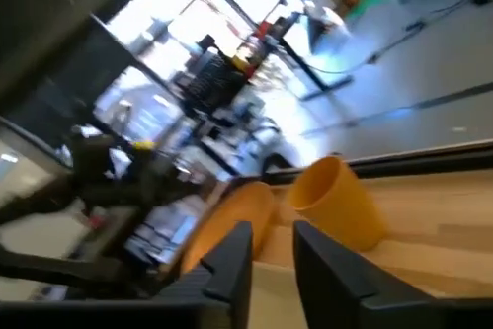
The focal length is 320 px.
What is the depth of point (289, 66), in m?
3.609
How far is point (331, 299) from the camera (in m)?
0.072
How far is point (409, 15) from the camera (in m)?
2.949
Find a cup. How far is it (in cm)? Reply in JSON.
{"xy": [338, 202], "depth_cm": 33.3}
